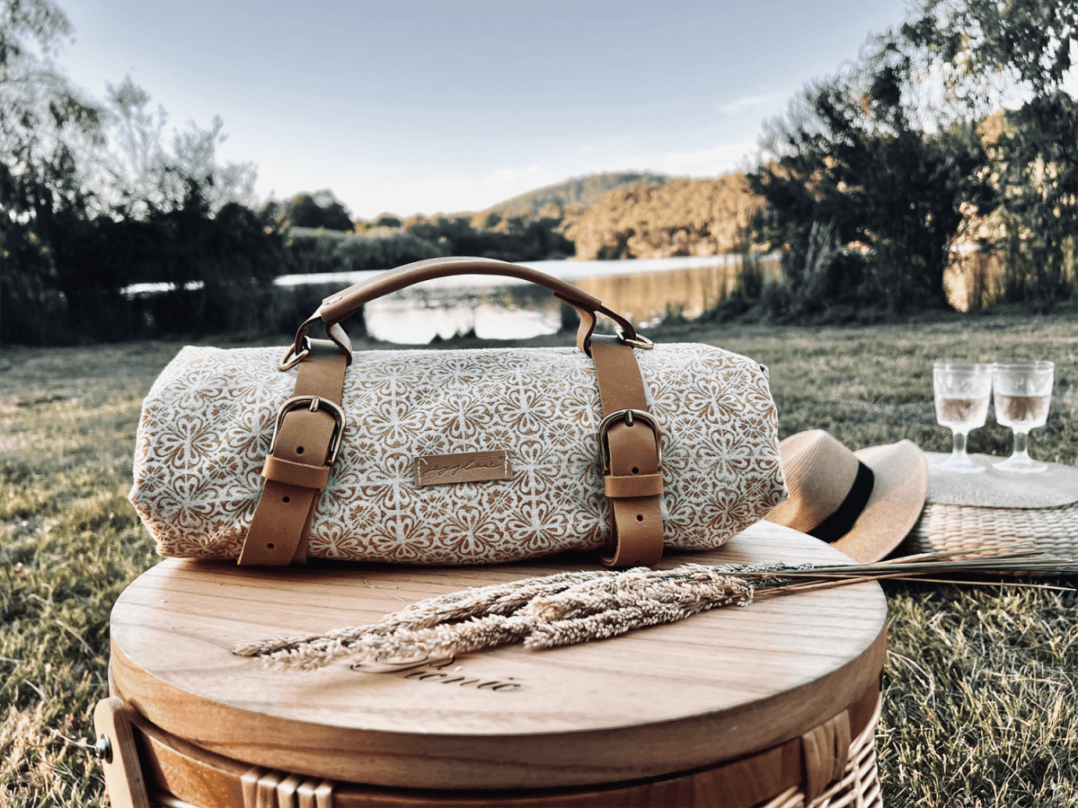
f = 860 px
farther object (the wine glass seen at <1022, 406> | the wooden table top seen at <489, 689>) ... The wine glass.
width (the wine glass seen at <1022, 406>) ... 0.069 meters.
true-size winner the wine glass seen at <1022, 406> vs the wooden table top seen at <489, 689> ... The wooden table top.
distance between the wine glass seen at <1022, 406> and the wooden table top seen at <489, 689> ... 0.991 meters.
